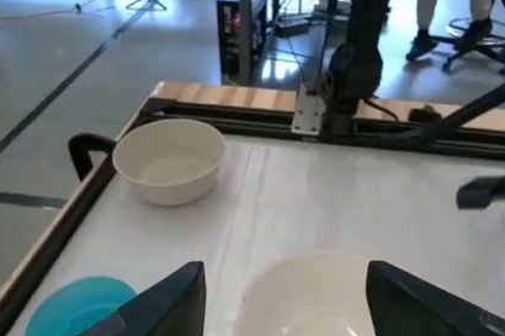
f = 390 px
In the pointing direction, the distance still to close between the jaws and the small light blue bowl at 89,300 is 11.3 in.
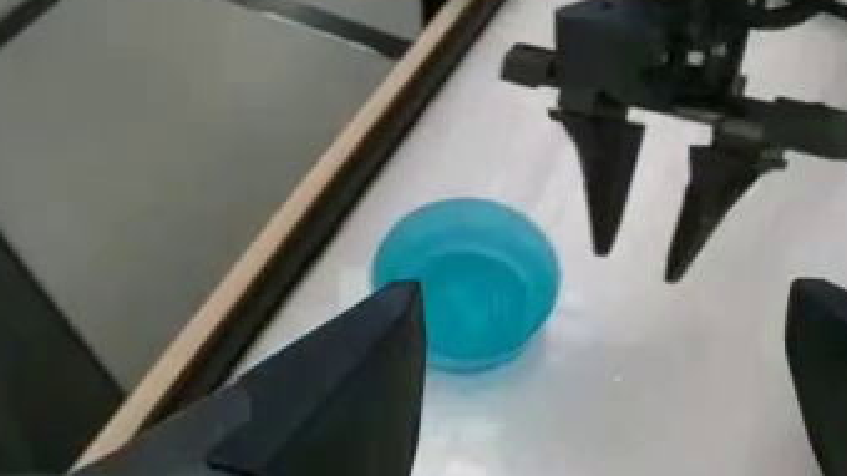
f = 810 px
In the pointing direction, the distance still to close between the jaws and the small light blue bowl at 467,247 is 15.5 in.
